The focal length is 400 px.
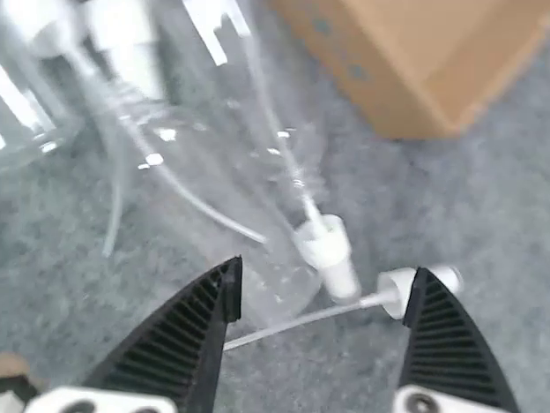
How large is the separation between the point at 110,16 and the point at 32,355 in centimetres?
15.0

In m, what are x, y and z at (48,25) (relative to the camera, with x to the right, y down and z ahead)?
(-0.087, -0.069, 0.154)

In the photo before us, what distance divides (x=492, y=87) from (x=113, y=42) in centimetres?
15.4

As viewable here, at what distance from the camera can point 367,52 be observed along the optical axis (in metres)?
0.15

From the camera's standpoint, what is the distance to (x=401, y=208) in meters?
0.22

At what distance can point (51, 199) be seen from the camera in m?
0.17

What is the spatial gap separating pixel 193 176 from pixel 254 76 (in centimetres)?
5.6

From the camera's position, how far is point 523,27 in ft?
0.58

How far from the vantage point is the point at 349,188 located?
0.21m

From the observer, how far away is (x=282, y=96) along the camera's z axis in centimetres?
19.4

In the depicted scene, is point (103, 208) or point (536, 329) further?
point (536, 329)

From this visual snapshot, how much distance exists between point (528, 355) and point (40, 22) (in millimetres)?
346

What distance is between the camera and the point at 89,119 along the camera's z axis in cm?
17.5

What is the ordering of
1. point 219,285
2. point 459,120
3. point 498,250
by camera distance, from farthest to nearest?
point 498,250 > point 459,120 > point 219,285

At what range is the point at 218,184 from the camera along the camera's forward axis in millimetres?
191

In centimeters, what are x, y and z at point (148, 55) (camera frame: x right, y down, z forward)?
(-5.4, -6.4, 17.1)

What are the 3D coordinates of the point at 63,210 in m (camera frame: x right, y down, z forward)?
(-0.092, 0.002, 0.177)

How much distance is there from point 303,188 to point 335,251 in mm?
35

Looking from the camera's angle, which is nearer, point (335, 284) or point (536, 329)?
point (335, 284)

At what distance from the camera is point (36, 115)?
170 millimetres

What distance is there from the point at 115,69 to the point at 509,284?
26.5 cm

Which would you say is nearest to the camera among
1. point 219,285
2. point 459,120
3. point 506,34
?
point 219,285

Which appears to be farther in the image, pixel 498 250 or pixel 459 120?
pixel 498 250
